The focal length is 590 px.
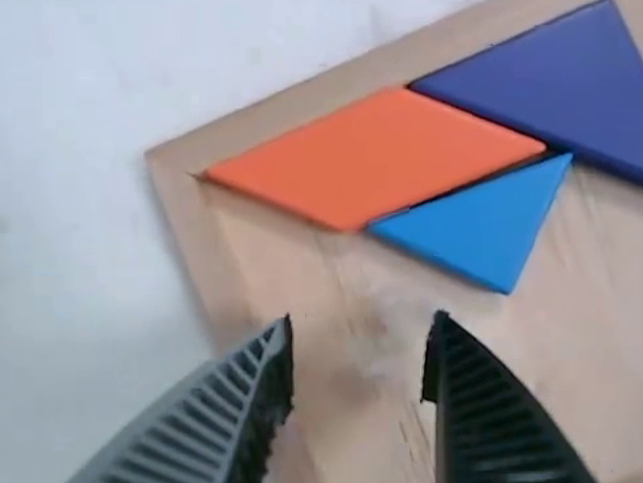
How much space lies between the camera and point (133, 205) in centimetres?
14.1

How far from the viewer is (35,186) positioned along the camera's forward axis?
0.469 ft

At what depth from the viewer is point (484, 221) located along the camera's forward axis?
4.96 inches

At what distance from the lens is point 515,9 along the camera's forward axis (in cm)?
12.8

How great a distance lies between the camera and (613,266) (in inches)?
5.16

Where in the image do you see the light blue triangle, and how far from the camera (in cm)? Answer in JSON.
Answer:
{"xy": [483, 227], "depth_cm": 12.6}

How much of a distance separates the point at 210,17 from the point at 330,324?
7.8 centimetres

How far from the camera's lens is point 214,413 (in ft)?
0.316

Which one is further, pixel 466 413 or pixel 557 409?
pixel 557 409

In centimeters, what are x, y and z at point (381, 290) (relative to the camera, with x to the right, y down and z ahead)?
(1.4, 1.1, 13.5)

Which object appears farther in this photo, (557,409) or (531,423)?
(557,409)

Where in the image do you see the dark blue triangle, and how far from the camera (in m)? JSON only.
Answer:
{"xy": [568, 82], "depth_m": 0.126}

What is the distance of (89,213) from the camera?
0.142m

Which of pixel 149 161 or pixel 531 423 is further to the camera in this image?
pixel 149 161

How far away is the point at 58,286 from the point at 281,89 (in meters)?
0.071

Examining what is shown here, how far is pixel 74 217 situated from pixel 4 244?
0.061 ft

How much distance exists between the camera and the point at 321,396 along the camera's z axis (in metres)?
0.136

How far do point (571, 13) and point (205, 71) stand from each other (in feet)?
0.273

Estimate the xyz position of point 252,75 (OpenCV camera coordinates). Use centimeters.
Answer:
(-1.6, -3.9, 13.9)
